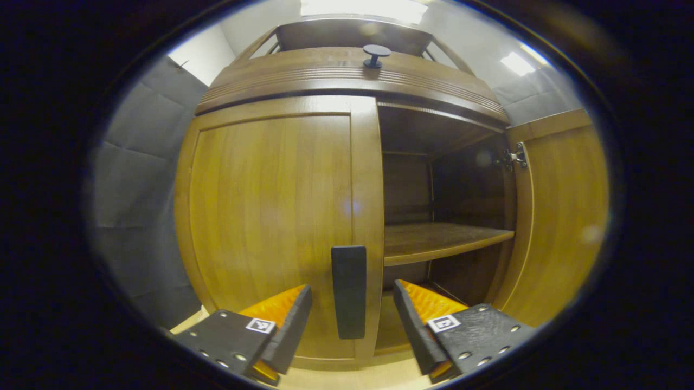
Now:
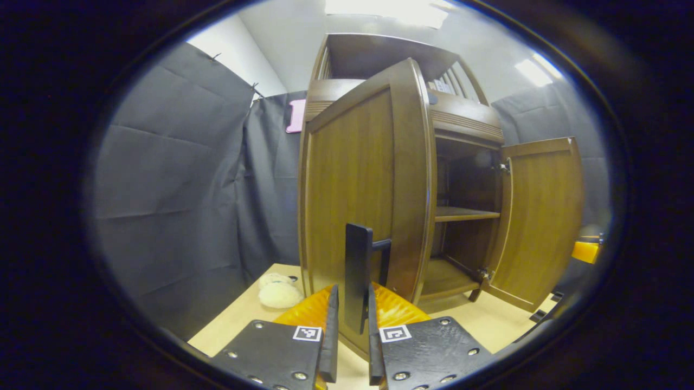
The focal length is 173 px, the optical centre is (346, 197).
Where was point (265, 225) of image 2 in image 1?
hidden
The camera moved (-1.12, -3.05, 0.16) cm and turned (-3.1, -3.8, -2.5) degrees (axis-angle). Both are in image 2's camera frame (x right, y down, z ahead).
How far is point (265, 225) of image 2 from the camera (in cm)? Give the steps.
Same point in image 1: hidden, so can't triangulate
Depth ≈ 67.8 cm
